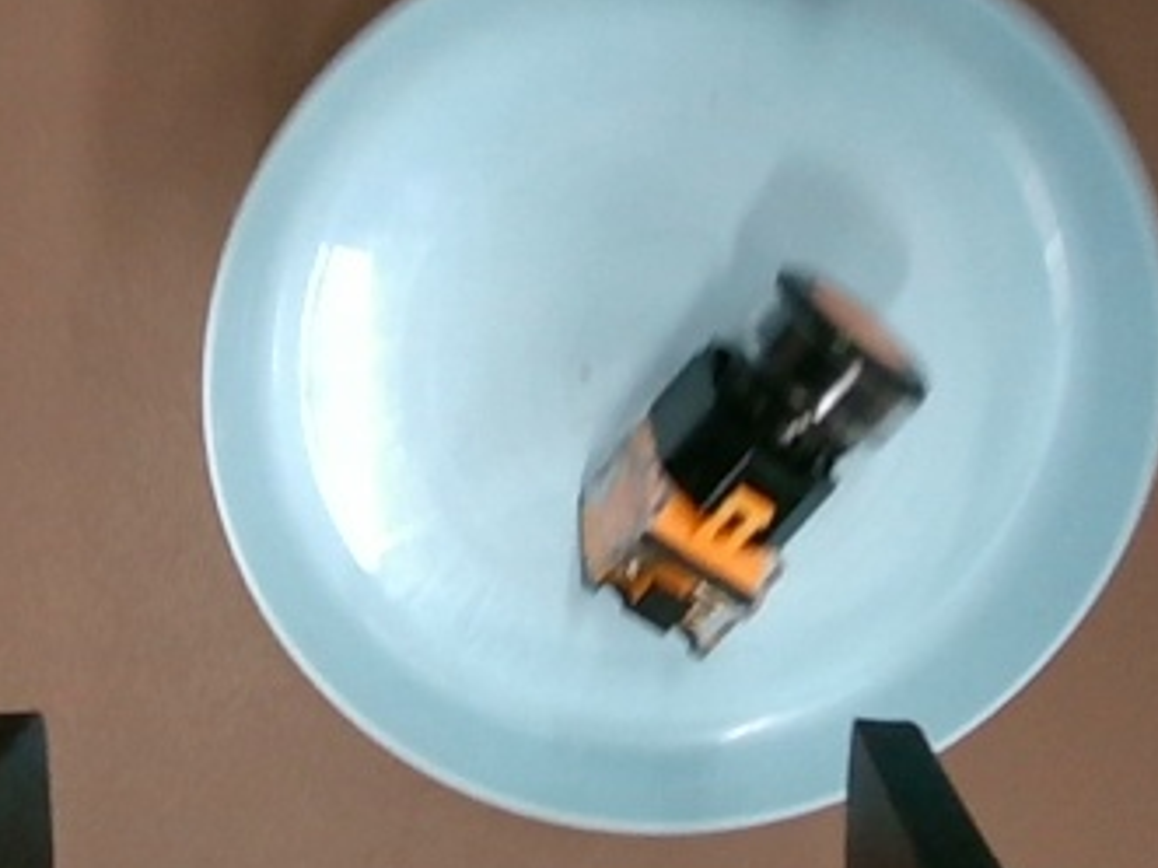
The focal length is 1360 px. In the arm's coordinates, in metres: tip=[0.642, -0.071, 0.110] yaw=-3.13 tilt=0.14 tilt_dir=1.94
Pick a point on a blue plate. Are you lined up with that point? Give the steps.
Blue plate: at (561, 166)
Going straight down, the gripper lands at: (456, 478)
Gap right in the picture ≈ 0.022 m
Gap up in the picture ≈ 0.062 m
Picture right, in the arm's axes = (cos(yaw), sin(yaw)) = (cos(-3.13), sin(-3.13)) = (-1.000, -0.012)
Picture up, in the arm's axes = (-sin(yaw), cos(yaw)) = (0.012, -1.000)
Move = gap right × picture right + gap up × picture up = 0.022 × (-1.000, -0.012) + 0.062 × (0.012, -1.000) = (-0.021, -0.062) m
Goal = tip + move = (0.642, -0.071) + (-0.021, -0.062) = (0.621, -0.133) m
Length of the move = √((-0.021)² + (-0.062)²) = 0.065 m
Lined up (within 0.02 m)? 0.065 ≥ 0.02, so no
